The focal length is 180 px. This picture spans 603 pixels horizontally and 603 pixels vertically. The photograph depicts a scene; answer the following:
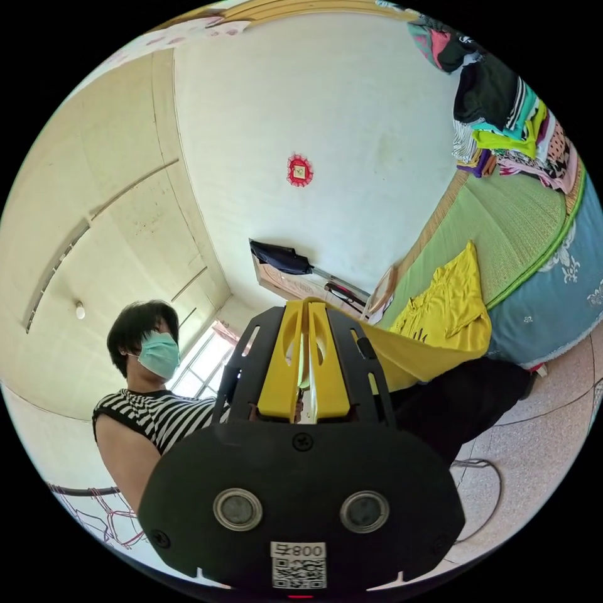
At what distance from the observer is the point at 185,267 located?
306.9 cm

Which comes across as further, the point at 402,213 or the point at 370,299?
the point at 370,299

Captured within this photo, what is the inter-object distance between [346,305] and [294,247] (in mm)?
1220

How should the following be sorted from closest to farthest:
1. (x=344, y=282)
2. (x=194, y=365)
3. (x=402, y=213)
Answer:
1. (x=402, y=213)
2. (x=344, y=282)
3. (x=194, y=365)

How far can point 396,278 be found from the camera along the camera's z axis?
65.57 inches

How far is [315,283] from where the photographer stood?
2.81 metres

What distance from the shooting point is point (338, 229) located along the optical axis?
6.070 feet

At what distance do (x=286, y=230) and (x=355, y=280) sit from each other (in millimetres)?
1159

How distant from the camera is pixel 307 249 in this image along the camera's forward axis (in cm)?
232.5

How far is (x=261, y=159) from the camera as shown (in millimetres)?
1527

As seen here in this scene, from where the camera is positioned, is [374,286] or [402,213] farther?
[374,286]

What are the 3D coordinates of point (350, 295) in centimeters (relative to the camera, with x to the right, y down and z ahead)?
(65.4, -16.7, 245.9)

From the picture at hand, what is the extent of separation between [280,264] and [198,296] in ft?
8.41

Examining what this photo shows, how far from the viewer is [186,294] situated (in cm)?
343.4

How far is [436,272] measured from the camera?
0.78 metres

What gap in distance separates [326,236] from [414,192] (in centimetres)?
110.9

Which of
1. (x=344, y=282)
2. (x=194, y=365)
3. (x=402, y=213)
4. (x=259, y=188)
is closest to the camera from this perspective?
(x=402, y=213)

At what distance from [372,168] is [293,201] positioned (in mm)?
964

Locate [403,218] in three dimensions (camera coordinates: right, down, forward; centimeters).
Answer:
(92.5, -82.1, 136.8)

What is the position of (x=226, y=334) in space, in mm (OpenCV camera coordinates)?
(-2074, 723, 4389)

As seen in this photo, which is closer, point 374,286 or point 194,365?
point 374,286

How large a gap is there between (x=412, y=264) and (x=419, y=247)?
161 millimetres

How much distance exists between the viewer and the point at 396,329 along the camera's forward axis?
104.5 centimetres
